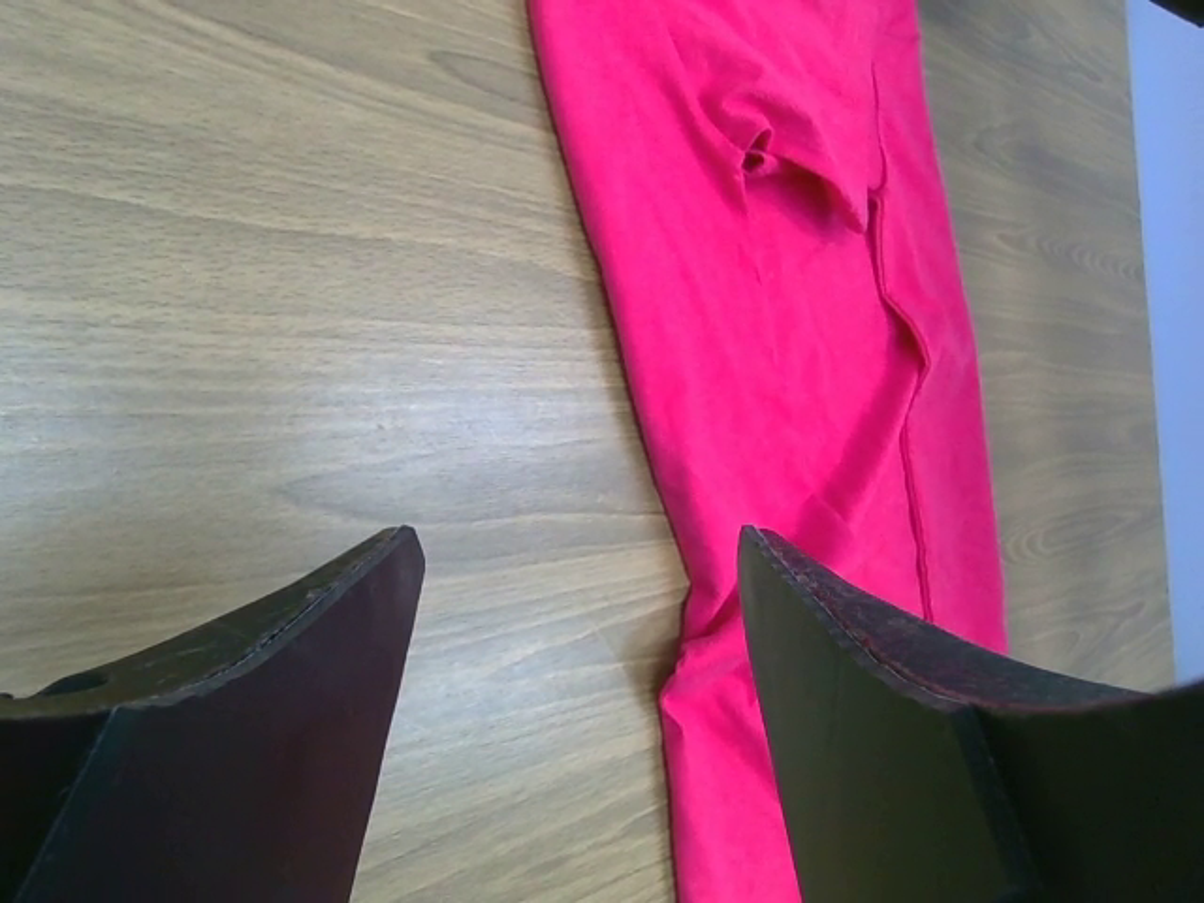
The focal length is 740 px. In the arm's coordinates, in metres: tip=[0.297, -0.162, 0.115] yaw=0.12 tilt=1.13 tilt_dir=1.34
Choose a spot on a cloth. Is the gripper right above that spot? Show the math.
Cloth: at (749, 155)
Going straight down, the gripper lands at: (393, 548)
Gap right in the image ≈ 0.146 m
Gap up in the image ≈ 0.171 m
Image right, in the arm's axes = (cos(yaw), sin(yaw)) = (cos(0.12), sin(0.12)) = (0.993, 0.120)
Image up, in the arm's axes = (-sin(yaw), cos(yaw)) = (-0.120, 0.993)
Move = gap right × image right + gap up × image up = 0.146 × (0.993, 0.120) + 0.171 × (-0.120, 0.993) = (0.124, 0.187) m
New position = tip + move = (0.297, -0.162) + (0.124, 0.187) = (0.421, 0.025) m
Distance to move = √(0.124² + 0.187²) = 0.224 m
Lined up (within 0.02 m)? 0.224 ≥ 0.02, so no
